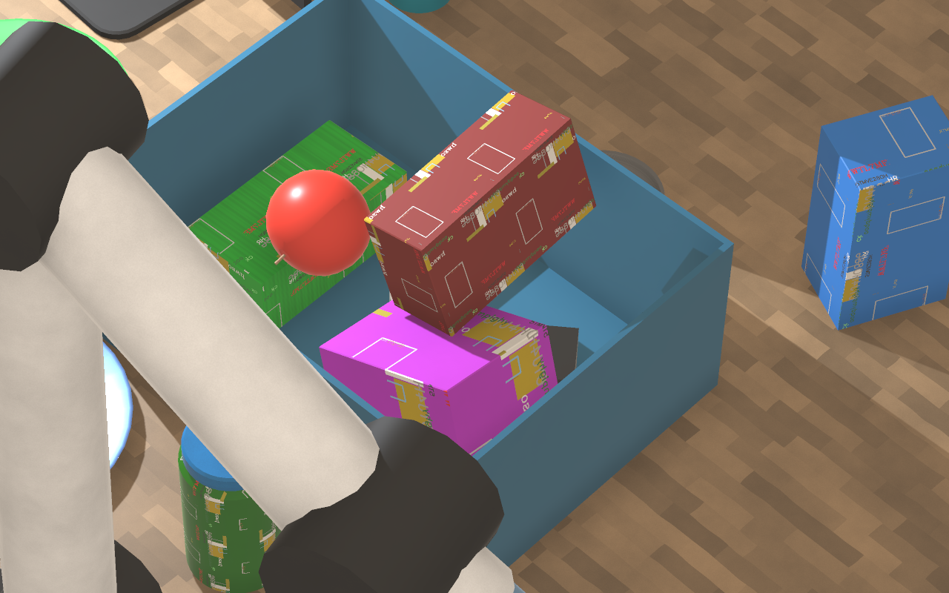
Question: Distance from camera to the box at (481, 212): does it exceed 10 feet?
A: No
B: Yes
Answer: A: No

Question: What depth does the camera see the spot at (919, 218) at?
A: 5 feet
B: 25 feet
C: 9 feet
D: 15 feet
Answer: C: 9 feet

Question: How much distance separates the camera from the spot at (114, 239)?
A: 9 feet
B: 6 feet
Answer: B: 6 feet

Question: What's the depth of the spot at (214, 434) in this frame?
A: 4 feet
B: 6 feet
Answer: B: 6 feet

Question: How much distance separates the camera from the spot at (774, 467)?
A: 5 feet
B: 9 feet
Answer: B: 9 feet

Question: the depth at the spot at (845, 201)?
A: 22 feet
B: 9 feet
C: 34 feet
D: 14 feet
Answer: B: 9 feet

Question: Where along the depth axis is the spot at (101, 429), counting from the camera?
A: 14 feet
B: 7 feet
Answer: B: 7 feet

